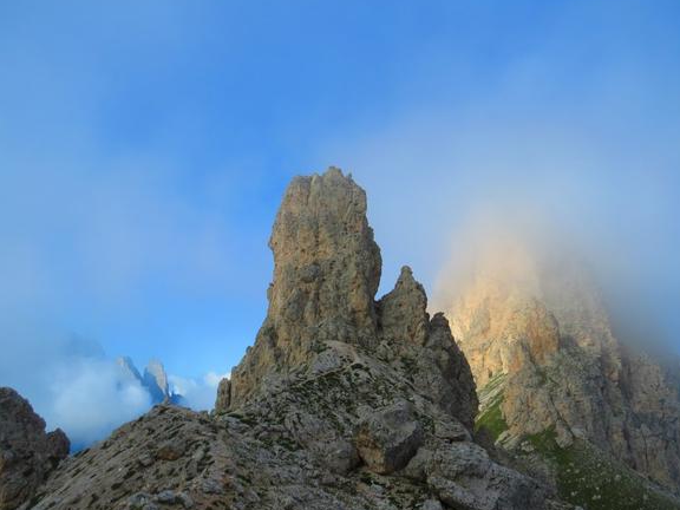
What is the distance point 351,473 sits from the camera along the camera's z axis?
40591mm

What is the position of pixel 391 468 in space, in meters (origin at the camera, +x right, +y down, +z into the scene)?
(3.82, 15.90, 40.73)

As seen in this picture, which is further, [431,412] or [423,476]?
[431,412]

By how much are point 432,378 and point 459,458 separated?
23599 millimetres

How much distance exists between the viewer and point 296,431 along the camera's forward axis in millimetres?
42873

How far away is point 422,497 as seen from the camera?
37.4 meters

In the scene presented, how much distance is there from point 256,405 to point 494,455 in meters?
34.4

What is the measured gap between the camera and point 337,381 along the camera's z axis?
172ft

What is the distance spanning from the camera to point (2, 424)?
43.7 metres

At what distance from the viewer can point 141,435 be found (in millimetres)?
37976

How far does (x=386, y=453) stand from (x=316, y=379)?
43.7 feet

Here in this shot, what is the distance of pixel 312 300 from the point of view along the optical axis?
248 feet

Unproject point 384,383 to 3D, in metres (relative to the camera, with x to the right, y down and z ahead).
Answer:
(4.40, 12.80, 54.40)

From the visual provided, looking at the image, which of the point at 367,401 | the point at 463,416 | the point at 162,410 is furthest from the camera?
the point at 463,416

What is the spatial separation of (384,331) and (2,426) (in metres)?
43.2

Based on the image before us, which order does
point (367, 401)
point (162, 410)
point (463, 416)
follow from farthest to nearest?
point (463, 416), point (367, 401), point (162, 410)

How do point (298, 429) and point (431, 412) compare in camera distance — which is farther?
point (431, 412)

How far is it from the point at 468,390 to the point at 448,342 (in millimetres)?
7441

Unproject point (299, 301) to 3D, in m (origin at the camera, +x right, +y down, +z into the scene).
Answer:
(-5.70, 6.61, 76.39)

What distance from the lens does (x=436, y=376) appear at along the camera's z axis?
6331cm

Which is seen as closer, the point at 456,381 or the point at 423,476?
the point at 423,476

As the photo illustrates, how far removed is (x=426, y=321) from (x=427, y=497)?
36.1 m

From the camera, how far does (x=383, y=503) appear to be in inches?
1387
